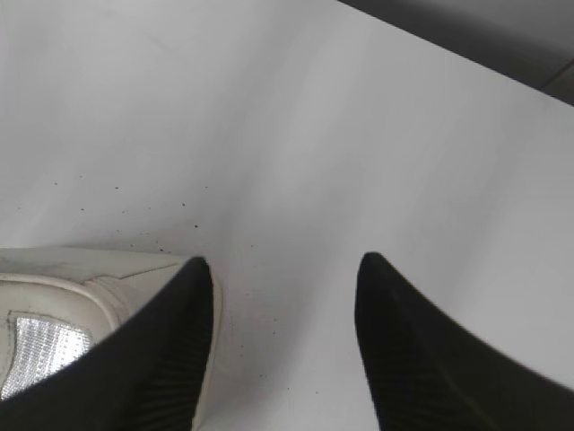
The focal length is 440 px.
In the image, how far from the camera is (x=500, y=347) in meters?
0.293

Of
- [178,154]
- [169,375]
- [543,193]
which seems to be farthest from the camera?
[178,154]

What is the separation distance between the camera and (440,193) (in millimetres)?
308

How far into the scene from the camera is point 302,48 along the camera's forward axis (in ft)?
1.117

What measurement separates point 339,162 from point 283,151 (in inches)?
1.71

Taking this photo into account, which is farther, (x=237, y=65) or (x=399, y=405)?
(x=237, y=65)

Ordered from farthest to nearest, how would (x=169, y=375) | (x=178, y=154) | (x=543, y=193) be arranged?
(x=178, y=154) → (x=543, y=193) → (x=169, y=375)

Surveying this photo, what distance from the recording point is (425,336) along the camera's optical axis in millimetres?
79

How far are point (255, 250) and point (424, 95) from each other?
0.168 m

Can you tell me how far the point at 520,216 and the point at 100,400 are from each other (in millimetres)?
298

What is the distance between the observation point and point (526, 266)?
0.962 feet

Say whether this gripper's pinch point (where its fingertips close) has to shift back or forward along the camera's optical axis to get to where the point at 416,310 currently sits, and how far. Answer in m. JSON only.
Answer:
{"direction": "back", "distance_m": 0.033}

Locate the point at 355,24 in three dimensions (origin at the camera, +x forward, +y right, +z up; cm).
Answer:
(33.4, 5.0, 13.2)

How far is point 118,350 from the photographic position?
0.249 feet

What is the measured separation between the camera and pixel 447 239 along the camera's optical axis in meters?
0.304

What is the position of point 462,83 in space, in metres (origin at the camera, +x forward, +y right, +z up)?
(0.314, 0.123, 0.082)

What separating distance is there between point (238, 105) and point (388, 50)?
121 millimetres

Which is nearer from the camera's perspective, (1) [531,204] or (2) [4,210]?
(1) [531,204]

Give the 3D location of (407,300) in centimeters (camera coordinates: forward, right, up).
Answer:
(9.2, 2.5, -2.1)

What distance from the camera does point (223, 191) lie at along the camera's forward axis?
13.54 inches

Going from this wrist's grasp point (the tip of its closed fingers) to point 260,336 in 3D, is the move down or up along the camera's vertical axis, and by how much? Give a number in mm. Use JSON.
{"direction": "down", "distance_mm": 74}

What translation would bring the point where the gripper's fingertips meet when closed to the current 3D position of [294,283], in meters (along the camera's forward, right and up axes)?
(0.199, 0.005, -0.036)

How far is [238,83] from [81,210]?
0.547 ft

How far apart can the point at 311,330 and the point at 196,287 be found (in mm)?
228

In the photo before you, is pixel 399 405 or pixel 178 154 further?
pixel 178 154

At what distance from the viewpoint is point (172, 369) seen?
8.4cm

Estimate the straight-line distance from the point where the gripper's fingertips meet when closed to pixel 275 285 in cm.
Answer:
20.6
